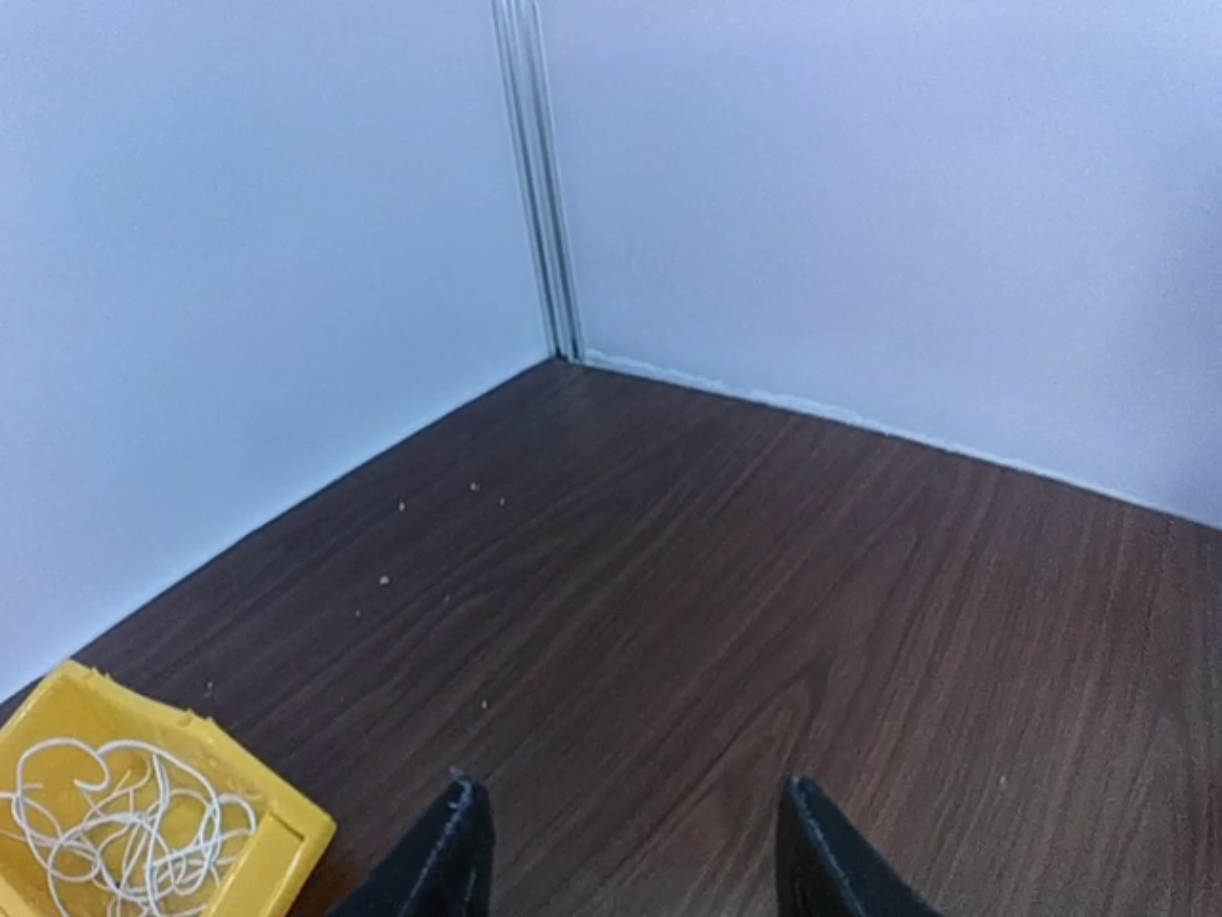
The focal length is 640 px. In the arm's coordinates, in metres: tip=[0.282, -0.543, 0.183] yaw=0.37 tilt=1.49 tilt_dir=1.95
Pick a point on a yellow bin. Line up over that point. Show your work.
Yellow bin: pixel (270, 889)
Spot straight below the gripper: below the image
Error right in the image ≈ -0.155 m
Error up in the image ≈ 0.029 m
Image right, in the arm's axes = (cos(yaw), sin(yaw)) = (cos(0.37), sin(0.37)) = (0.932, 0.362)
Image up, in the arm's axes = (-sin(yaw), cos(yaw)) = (-0.362, 0.932)
Move = error right · image right + error up · image up = -0.155 · (0.932, 0.362) + 0.029 · (-0.362, 0.932) = (-0.155, -0.029) m
Target = tip + move = (0.282, -0.543) + (-0.155, -0.029) = (0.127, -0.572) m
Length of the move = √((-0.155)² + (-0.029)²) = 0.158 m
Lined up already (within 0.02 m)? 0.158 ≥ 0.02, so no
